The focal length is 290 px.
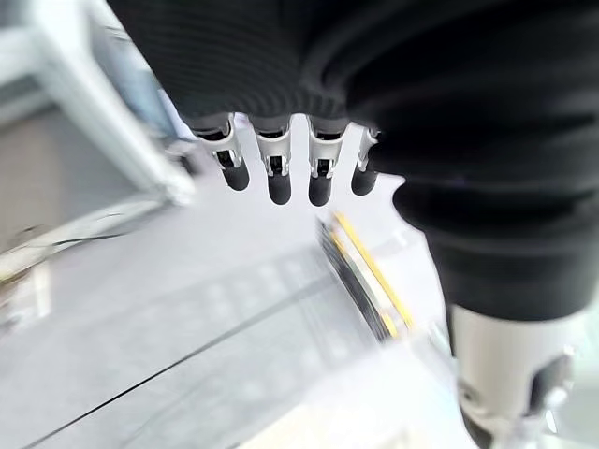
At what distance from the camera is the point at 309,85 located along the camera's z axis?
6.5 cm

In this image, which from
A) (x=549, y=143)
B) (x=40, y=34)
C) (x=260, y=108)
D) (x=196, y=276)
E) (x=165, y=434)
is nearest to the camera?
(x=549, y=143)

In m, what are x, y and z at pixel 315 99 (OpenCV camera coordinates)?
(0.003, -0.034, 0.071)

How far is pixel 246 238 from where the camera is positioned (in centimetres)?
68.8

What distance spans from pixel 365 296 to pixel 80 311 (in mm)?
600

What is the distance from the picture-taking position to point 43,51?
0.41 meters

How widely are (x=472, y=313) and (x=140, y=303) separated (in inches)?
26.86

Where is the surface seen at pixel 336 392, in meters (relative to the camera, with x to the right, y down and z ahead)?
(0.057, 0.274, 0.535)

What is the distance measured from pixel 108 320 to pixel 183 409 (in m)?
0.25

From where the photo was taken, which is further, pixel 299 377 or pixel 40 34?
pixel 299 377

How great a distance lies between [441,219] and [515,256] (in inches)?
0.74

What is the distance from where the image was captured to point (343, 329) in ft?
1.91

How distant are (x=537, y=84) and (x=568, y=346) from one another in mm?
77

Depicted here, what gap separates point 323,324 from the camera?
1.936ft

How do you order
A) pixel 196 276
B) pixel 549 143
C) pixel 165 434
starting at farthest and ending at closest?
pixel 196 276 → pixel 165 434 → pixel 549 143

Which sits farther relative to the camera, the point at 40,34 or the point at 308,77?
the point at 40,34

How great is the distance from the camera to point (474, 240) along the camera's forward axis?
0.203 ft

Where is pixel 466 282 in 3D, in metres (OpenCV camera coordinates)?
(0.044, 0.011, 0.080)

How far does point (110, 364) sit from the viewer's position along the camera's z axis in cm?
57.8

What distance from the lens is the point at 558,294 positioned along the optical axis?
0.232 ft

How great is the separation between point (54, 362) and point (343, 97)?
2.541 ft

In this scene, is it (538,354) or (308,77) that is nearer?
(308,77)

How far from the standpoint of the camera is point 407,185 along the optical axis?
0.07 metres
